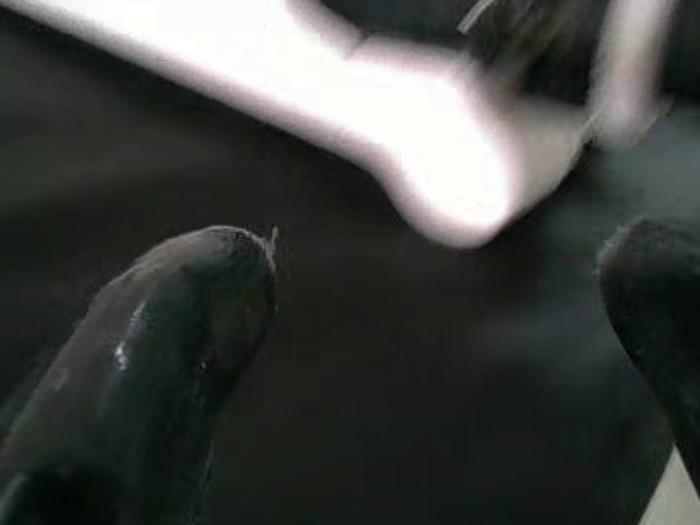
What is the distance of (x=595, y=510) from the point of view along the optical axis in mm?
182

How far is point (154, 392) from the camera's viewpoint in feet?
0.217

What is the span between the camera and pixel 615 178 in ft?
0.911

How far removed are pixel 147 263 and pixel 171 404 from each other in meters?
0.020

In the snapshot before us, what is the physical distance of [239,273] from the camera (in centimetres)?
9.1

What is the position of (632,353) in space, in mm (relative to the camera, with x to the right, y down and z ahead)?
(39, 13, 95)

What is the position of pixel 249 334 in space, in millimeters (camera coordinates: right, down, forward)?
(-13, 10, 95)

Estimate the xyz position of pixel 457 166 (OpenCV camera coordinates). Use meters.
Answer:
(0.038, -0.034, 0.241)

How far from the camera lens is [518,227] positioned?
263 millimetres

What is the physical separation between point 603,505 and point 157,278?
0.496 ft

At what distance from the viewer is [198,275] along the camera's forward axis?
0.082 m

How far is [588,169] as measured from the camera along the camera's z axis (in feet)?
0.928

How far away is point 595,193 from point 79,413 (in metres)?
0.247

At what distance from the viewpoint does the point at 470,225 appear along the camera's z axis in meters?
0.256

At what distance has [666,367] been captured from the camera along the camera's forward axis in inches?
3.33

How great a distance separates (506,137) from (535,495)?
0.107 meters

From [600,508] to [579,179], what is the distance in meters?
0.141
